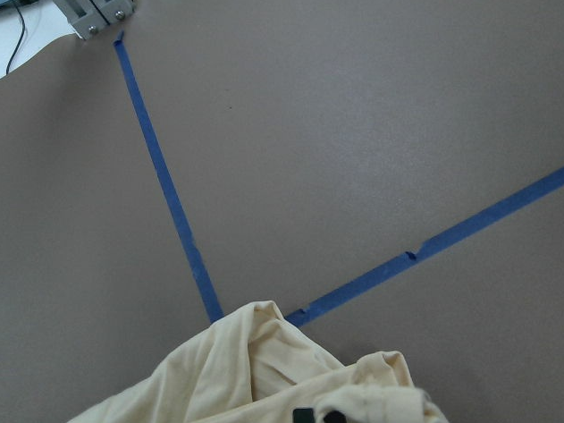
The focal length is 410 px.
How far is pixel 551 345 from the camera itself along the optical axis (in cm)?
21.4

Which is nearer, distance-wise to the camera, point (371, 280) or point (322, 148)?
point (371, 280)

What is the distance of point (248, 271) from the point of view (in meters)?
0.278

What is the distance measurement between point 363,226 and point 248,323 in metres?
0.097

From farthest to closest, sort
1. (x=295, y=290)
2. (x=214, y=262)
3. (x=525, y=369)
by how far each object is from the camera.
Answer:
(x=214, y=262) → (x=295, y=290) → (x=525, y=369)

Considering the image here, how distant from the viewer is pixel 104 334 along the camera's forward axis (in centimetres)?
28.7

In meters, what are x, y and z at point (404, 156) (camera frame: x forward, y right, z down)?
(0.285, 0.085, -0.038)

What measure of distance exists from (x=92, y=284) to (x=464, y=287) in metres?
0.256

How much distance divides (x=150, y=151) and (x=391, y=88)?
202 mm

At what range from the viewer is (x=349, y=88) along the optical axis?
0.324 meters

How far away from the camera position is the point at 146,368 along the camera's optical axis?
0.268 meters

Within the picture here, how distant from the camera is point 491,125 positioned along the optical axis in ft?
0.909

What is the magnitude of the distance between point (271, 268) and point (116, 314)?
11.6cm

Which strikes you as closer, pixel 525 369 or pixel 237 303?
pixel 525 369

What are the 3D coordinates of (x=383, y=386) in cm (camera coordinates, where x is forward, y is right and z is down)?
(20.4, 5.0, 8.6)

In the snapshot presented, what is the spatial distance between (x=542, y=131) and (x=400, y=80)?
4.06 inches

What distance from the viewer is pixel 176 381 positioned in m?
0.232

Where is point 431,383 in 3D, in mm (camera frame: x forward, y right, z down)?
(219, 79, 91)

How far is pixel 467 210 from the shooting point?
25.6 centimetres

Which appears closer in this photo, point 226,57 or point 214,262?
point 214,262

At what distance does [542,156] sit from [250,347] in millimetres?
213

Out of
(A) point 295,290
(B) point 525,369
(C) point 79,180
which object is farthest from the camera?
(C) point 79,180

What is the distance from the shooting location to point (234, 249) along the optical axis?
288 millimetres
